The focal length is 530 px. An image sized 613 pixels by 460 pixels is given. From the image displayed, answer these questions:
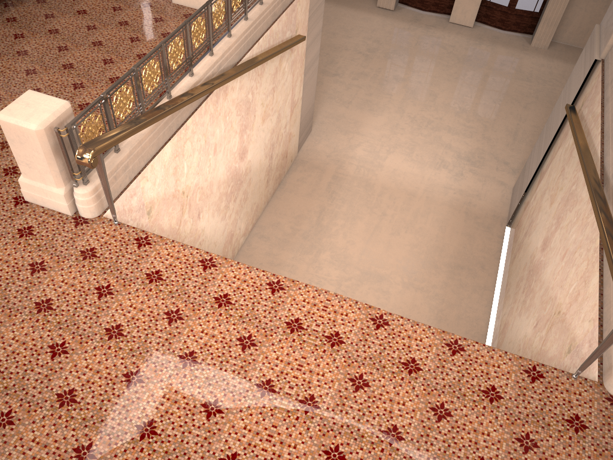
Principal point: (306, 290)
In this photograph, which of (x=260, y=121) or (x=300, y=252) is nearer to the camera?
(x=260, y=121)

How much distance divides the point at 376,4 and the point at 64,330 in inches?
523

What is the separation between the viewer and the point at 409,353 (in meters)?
3.74

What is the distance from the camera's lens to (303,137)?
384 inches

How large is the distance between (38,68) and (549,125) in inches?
280

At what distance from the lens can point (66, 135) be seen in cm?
378

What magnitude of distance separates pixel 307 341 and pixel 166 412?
42.0 inches

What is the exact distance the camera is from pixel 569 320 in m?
4.69

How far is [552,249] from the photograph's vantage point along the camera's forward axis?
5973 millimetres

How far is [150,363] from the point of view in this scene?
353cm

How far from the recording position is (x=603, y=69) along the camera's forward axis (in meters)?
6.50

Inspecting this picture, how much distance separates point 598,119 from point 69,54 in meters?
5.89

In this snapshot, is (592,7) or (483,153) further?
(592,7)

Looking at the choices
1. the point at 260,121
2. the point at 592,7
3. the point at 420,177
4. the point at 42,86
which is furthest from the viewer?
the point at 592,7

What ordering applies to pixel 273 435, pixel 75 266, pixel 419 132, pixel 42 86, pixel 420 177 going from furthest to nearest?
pixel 419 132, pixel 420 177, pixel 42 86, pixel 75 266, pixel 273 435

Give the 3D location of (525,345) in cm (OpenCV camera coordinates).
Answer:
(240, 60, 577)

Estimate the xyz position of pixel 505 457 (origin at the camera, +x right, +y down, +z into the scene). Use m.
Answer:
(1.25, 1.05, 3.32)

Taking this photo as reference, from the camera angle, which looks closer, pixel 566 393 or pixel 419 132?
pixel 566 393

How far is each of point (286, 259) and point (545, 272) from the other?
373 cm

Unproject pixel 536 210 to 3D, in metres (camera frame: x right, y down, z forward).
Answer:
(3.25, -1.13, 7.45)

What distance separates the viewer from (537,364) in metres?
3.77

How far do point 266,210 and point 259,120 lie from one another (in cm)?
188

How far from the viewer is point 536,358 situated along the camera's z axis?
207 inches
